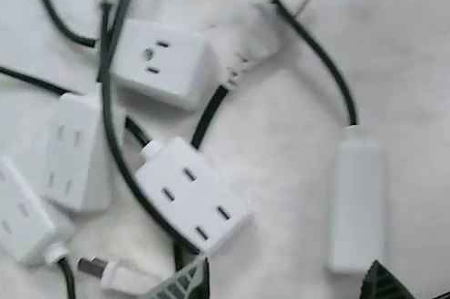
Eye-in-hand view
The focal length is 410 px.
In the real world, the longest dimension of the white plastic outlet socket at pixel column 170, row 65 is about 4.5 centimetres.
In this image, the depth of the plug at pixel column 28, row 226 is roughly 18.8 centimetres.
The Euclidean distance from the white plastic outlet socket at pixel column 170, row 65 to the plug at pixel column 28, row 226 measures 9.7 centimetres.
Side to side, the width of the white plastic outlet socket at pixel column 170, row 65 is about 2.9 centimetres.
